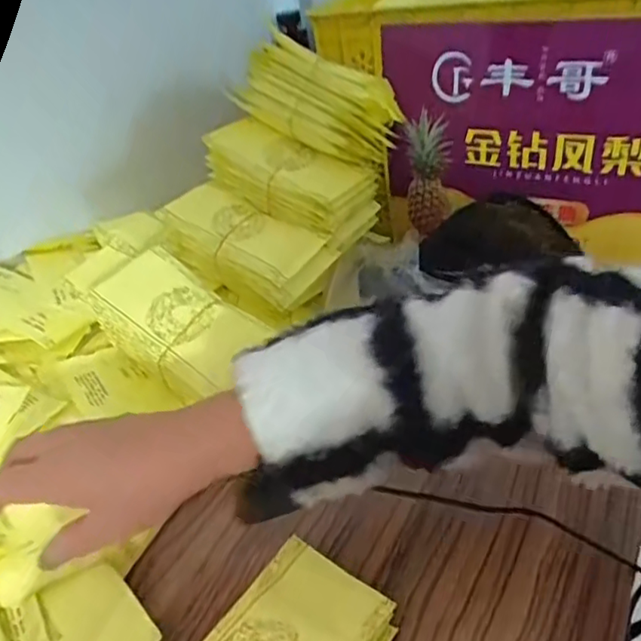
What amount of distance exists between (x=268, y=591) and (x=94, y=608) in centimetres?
12.2

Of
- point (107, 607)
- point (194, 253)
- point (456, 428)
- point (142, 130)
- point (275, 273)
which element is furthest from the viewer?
point (142, 130)

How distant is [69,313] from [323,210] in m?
0.274

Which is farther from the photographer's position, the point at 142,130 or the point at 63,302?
the point at 142,130

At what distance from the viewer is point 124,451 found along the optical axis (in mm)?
365

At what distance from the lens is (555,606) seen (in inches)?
14.27

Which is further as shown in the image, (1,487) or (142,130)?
(142,130)

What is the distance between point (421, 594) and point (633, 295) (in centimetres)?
23.1

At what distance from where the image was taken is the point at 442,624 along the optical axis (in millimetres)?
370

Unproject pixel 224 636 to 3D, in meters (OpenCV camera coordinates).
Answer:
(-0.059, 0.193, 0.361)

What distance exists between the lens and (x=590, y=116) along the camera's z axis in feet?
2.080

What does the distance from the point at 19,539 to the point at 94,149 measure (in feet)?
2.495

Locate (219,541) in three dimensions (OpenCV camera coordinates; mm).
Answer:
(-75, 165, 440)

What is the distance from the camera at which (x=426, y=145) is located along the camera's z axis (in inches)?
25.35

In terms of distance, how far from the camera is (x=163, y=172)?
102.8 centimetres

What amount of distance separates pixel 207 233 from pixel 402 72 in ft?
0.893

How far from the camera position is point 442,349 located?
33.4 centimetres

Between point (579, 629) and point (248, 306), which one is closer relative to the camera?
point (579, 629)

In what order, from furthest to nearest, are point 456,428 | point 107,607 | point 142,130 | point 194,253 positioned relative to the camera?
1. point 142,130
2. point 194,253
3. point 107,607
4. point 456,428

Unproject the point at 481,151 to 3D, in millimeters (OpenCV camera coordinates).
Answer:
(167, -175, 611)

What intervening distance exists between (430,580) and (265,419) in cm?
16.5

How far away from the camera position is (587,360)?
297mm

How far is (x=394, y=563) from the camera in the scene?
402mm
